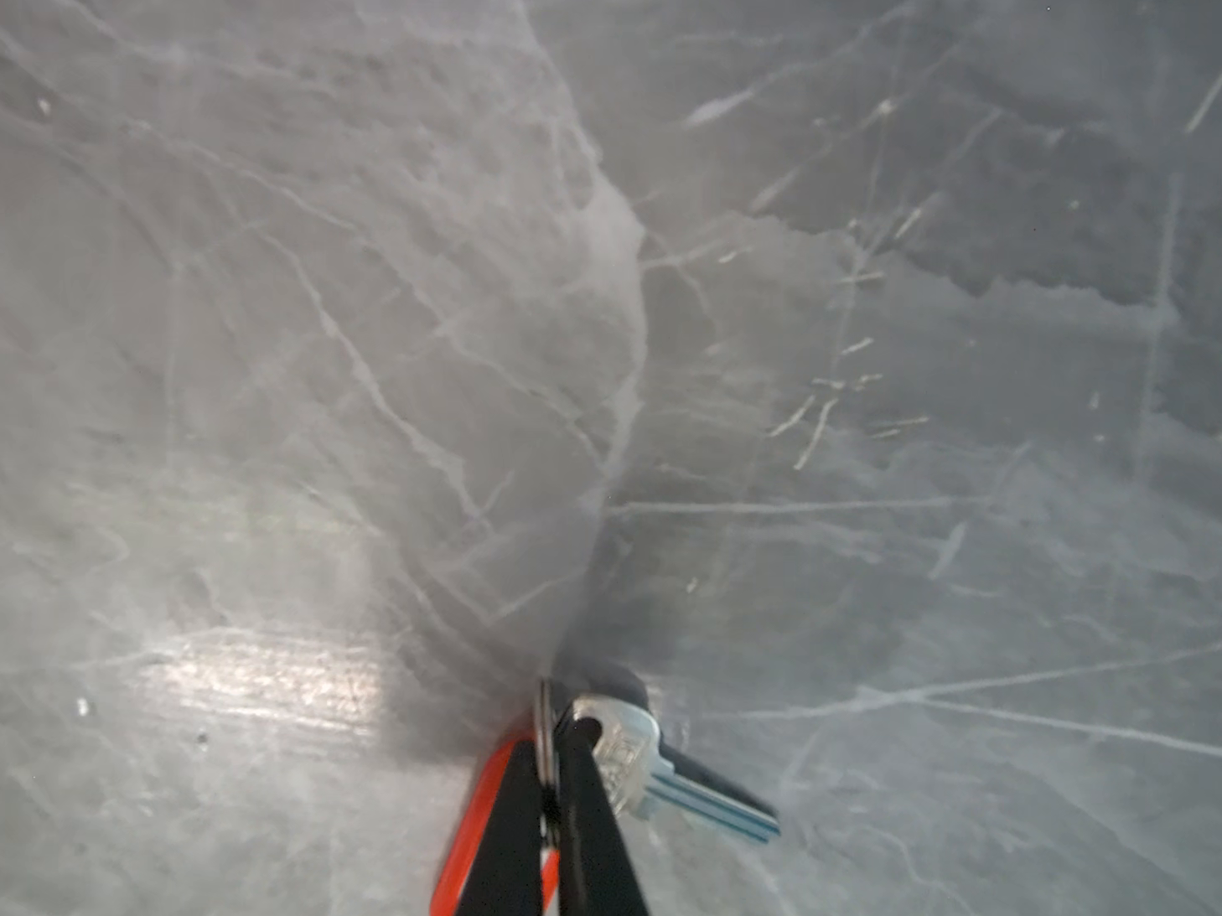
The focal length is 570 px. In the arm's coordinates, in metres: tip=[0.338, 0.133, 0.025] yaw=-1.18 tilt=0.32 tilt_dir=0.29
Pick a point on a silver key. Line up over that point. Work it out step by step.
Silver key: at (638, 773)
Where the gripper would land: (540, 718)
Offset right in the image ~ 0.018 m
Offset up in the image ~ -0.011 m
Image right, in the arm's axes = (cos(yaw), sin(yaw)) = (cos(-1.18), sin(-1.18)) = (0.381, -0.925)
Image up, in the arm's axes = (-sin(yaw), cos(yaw)) = (0.925, 0.381)
Move = offset right * image right + offset up * image up = 0.018 * (0.381, -0.925) + (-0.011) * (0.925, 0.381) = (-0.003, -0.021) m
Goal = tip + move = (0.338, 0.133) + (-0.003, -0.021) = (0.335, 0.112) m
Distance to move = sqrt((-0.003)**2 + (-0.021)**2) = 0.021 m
Already lined up (within 0.02 m)? 0.021 >= 0.02, so no
